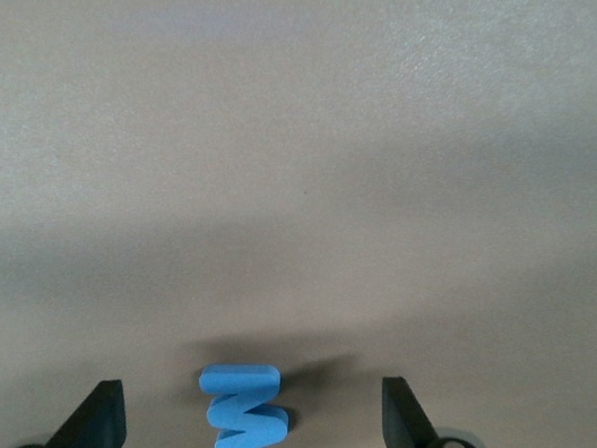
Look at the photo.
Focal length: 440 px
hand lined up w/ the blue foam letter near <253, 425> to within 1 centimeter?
no
